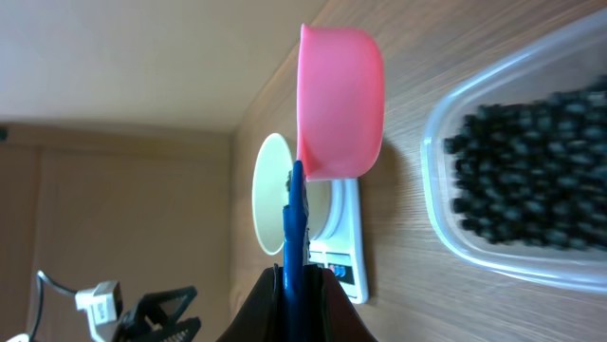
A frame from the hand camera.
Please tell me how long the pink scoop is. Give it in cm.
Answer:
Approximately 6.6 cm.
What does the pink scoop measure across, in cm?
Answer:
Approximately 3.7 cm.
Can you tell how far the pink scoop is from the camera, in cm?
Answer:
Approximately 12.7 cm.
